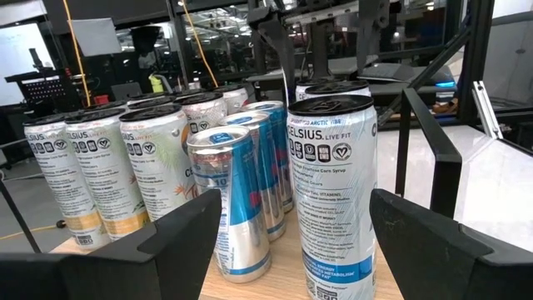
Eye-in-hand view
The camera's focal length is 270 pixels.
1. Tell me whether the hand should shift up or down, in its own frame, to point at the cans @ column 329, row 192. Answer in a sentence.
Shift down.
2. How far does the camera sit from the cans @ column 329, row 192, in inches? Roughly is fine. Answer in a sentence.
That's 7 inches.
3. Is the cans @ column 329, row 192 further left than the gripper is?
no
